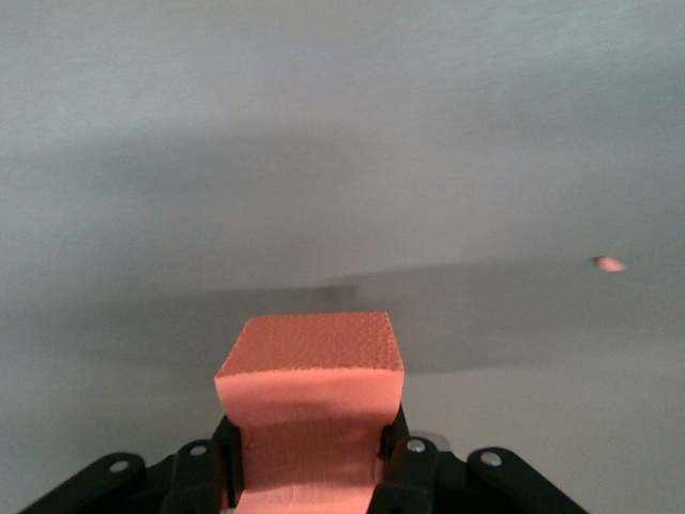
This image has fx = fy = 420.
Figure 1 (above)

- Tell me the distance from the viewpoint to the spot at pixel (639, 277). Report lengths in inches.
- 8.5in
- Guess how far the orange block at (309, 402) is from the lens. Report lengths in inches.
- 4.9in
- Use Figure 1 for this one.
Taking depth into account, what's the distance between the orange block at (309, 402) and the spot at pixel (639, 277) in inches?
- 7.6in
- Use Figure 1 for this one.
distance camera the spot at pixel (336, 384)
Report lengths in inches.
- 4.8in
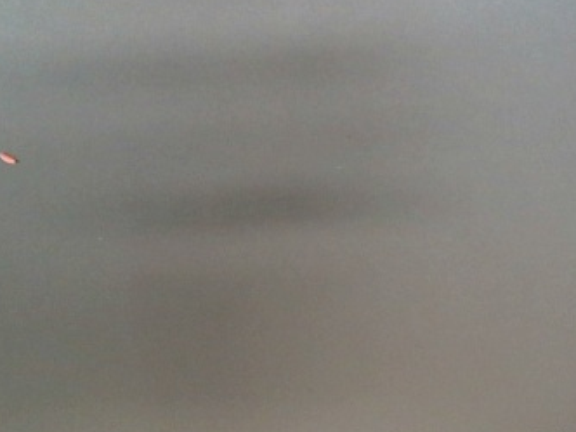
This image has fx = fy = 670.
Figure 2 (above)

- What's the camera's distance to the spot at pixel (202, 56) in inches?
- 20.1in
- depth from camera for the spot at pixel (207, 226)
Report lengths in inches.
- 21.9in
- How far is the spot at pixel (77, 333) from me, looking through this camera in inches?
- 24.1in
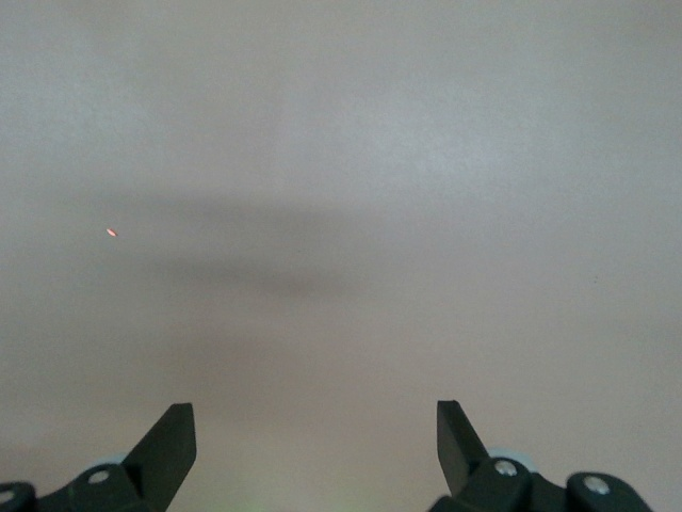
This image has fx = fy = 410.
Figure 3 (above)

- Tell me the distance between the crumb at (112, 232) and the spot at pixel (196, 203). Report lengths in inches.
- 5.3in
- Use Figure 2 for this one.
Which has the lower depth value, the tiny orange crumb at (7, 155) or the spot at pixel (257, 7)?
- The spot at pixel (257, 7)
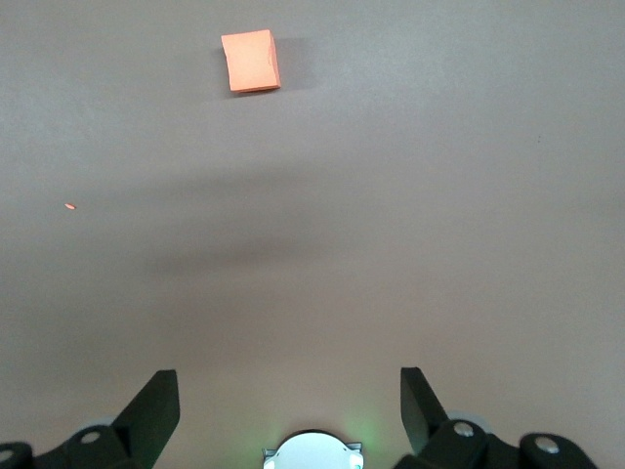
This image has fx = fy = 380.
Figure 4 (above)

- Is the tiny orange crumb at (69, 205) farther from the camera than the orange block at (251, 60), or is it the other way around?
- The tiny orange crumb
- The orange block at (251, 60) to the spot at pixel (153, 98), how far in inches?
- 6.4in
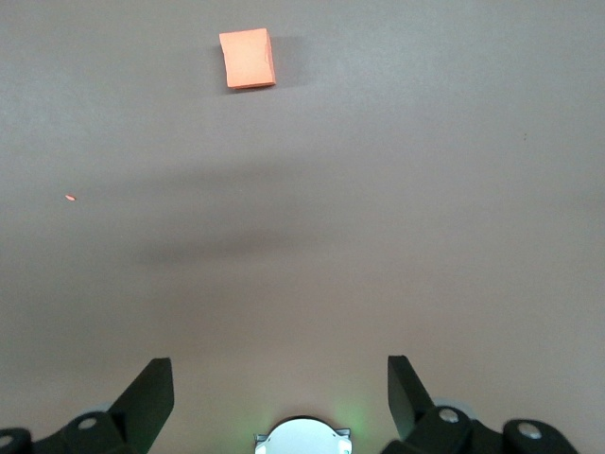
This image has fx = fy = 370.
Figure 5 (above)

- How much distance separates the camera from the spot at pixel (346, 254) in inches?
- 23.2in
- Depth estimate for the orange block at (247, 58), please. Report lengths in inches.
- 18.0in
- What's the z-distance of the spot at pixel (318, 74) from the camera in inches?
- 20.1in
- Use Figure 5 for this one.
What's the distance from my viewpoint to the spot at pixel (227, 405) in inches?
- 26.7in
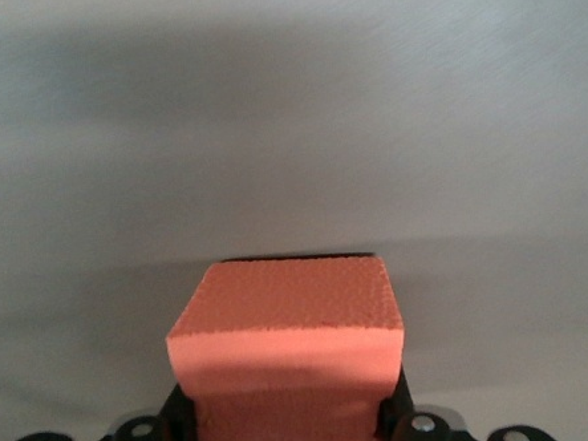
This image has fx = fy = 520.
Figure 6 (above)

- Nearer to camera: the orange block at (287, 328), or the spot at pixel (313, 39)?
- The orange block at (287, 328)
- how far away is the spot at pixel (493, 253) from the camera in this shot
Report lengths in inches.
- 6.9in
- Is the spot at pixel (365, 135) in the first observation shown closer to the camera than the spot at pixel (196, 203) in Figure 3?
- Yes
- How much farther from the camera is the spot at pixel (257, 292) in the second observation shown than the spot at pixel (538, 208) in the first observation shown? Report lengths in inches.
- 14.2in
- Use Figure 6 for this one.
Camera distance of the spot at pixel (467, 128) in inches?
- 6.4in
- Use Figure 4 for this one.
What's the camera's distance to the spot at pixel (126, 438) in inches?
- 4.4in
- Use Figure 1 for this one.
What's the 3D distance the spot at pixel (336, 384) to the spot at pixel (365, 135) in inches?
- 4.9in
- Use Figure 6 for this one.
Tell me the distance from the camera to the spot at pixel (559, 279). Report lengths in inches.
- 7.0in
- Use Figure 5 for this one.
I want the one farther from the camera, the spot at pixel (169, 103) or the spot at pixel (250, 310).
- The spot at pixel (250, 310)
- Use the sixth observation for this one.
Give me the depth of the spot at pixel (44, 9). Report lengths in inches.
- 6.3in
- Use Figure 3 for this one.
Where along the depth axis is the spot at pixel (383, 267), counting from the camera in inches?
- 23.1in
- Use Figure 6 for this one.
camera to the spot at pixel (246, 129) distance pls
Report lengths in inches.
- 6.6in
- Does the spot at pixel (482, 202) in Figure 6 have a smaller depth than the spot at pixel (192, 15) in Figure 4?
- Yes
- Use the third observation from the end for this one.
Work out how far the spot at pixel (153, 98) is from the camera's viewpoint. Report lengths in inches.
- 20.5in
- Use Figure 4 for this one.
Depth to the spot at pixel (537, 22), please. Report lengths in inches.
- 19.2in
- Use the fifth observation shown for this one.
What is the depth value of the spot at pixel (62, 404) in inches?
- 26.9in
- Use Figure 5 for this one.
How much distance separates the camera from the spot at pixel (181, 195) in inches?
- 22.2in
